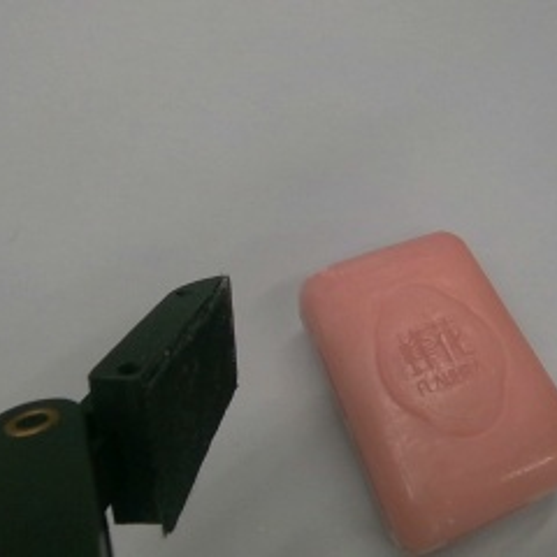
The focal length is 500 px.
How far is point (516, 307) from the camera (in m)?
0.169
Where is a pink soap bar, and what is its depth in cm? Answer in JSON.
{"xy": [463, 425], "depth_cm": 12.0}
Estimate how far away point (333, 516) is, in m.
0.133
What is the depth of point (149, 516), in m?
0.069
